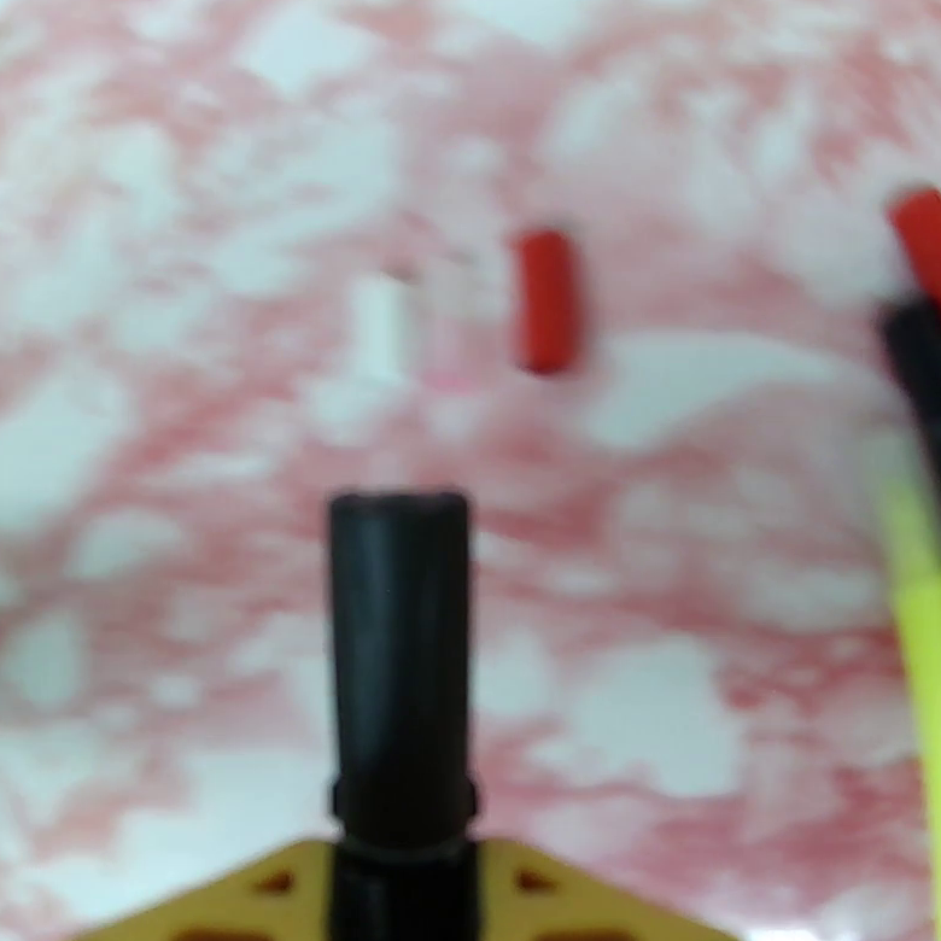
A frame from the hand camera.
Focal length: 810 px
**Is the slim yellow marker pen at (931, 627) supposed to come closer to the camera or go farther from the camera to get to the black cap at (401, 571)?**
Closer

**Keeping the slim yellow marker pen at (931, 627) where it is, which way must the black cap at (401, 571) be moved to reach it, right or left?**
Right

